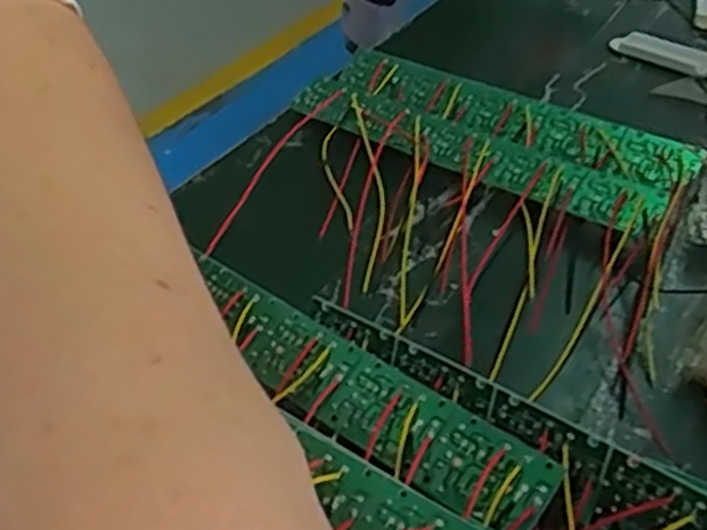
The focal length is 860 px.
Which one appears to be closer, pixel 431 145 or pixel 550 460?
pixel 550 460

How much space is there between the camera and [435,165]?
0.38m

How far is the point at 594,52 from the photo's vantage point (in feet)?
1.61

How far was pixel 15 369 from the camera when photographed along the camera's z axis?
17.7cm

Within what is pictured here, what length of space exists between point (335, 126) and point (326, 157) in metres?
0.02

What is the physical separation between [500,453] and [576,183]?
158 mm

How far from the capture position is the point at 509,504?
23.2 centimetres

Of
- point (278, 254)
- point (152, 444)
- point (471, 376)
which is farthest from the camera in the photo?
point (278, 254)

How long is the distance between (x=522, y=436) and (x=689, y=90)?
0.28 metres

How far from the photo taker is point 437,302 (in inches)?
12.62

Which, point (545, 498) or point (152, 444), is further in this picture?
point (545, 498)

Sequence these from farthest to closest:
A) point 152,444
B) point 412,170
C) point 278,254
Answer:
point 412,170 → point 278,254 → point 152,444

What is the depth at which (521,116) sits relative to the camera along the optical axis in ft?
1.33

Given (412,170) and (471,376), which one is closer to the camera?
(471,376)

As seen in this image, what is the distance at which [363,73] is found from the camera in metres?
0.44

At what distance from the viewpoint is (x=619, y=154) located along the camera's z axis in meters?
0.39

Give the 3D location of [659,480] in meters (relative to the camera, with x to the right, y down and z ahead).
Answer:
(0.076, 0.054, 0.220)

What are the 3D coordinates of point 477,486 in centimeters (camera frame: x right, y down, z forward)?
(3.4, 6.0, 23.7)

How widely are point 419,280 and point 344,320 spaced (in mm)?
63

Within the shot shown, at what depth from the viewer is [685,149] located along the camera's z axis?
376 mm

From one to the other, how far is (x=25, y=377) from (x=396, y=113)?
26.5 centimetres

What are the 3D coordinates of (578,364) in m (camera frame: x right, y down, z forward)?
(0.085, 0.038, 0.332)

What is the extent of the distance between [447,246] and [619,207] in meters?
0.07
